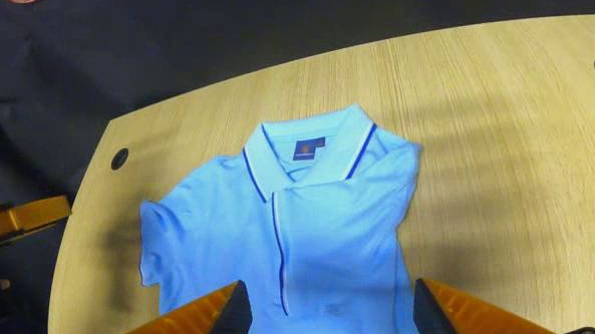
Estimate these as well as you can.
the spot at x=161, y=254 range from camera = 39.8cm
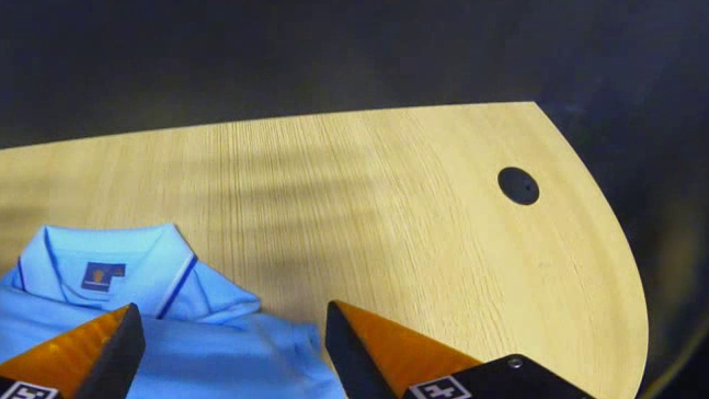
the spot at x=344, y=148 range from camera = 37.6cm
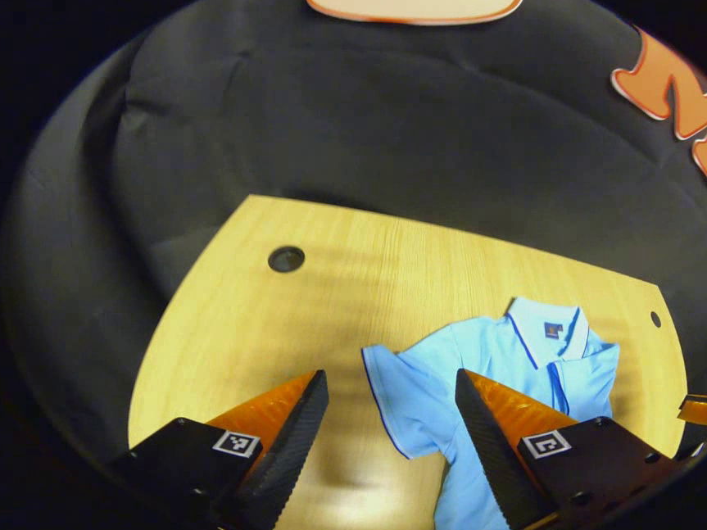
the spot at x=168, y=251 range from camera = 46.9cm
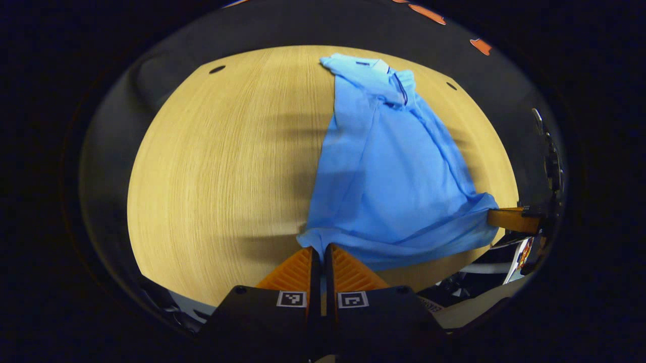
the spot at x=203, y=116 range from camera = 22.7cm
